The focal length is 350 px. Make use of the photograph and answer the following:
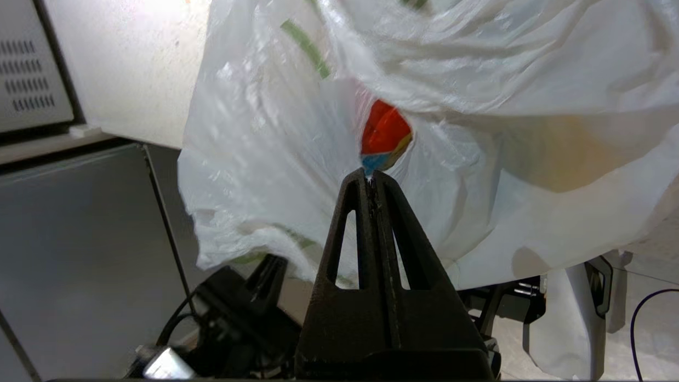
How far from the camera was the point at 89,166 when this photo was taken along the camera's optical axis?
81.3cm

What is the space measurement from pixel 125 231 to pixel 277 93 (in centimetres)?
86.3

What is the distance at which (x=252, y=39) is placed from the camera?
0.230 m

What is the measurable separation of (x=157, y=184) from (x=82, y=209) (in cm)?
17.7

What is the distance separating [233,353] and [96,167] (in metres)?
0.709

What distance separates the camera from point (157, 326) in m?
1.009

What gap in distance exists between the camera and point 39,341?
805mm

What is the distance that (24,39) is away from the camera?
785mm

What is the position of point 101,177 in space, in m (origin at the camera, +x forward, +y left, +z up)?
(0.834, 0.562, 0.031)

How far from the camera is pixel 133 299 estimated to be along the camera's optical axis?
0.957m

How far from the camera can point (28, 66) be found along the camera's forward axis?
80.1 centimetres

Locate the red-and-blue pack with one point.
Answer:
(384, 134)

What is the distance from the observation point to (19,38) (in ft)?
2.551

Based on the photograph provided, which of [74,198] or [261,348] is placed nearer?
[261,348]

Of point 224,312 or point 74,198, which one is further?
point 74,198

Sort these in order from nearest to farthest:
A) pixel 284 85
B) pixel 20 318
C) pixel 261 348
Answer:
pixel 284 85 < pixel 261 348 < pixel 20 318

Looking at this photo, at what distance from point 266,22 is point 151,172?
83.1 centimetres

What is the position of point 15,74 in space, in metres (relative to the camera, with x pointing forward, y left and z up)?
(0.788, 0.722, 0.259)
